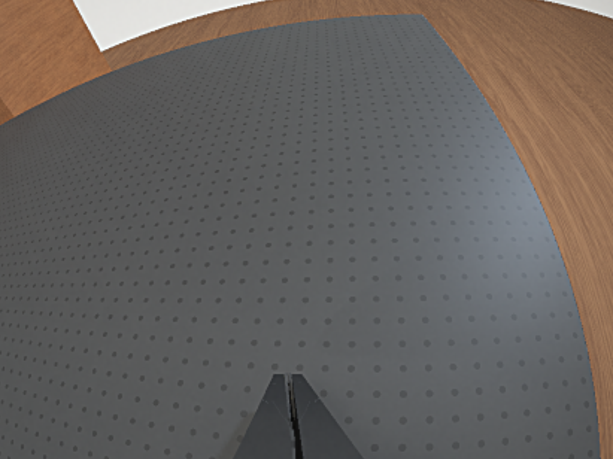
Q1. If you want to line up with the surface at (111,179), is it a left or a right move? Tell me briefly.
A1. Looks like left.

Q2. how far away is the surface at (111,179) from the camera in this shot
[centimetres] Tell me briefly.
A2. Depth: 29.0 centimetres.

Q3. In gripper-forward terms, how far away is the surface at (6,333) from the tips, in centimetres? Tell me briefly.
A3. About 7.2 centimetres along the axis.

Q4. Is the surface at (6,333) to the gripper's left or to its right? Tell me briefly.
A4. Going by the photo, left.

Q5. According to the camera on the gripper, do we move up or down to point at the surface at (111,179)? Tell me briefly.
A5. Up in the wrist-cam view.

